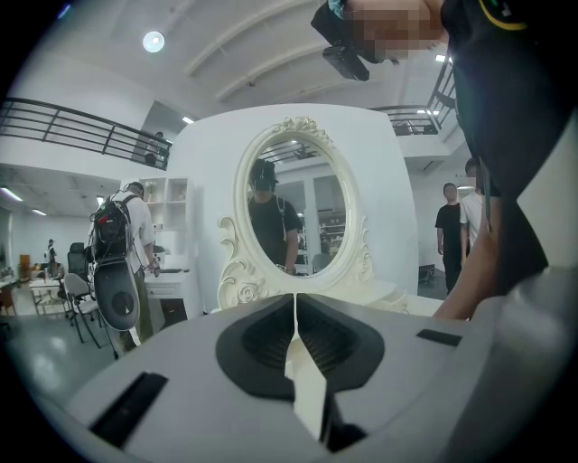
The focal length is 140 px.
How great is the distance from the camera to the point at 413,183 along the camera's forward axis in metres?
2.764

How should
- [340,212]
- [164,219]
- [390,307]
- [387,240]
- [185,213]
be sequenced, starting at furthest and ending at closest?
[185,213] → [164,219] → [387,240] → [340,212] → [390,307]

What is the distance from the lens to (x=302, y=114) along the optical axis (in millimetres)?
1050

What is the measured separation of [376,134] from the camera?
0.804 metres

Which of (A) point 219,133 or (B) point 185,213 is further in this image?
(A) point 219,133

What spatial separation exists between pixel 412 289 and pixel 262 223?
40.63 inches

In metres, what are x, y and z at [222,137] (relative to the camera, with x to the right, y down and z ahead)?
(-0.989, -1.350, 1.640)

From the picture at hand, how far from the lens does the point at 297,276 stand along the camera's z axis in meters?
0.494

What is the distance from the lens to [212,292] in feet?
5.009

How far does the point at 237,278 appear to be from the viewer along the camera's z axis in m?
0.378

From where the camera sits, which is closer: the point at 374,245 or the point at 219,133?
the point at 374,245

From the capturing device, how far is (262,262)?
1.319 feet

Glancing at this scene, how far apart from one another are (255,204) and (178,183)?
1726mm

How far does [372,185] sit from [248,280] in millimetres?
900

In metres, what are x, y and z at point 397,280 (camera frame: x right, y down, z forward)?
(0.692, 0.331, 0.716)

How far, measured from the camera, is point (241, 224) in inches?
15.05

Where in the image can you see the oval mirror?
(293, 212)

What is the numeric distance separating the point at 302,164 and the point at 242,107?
4824 millimetres
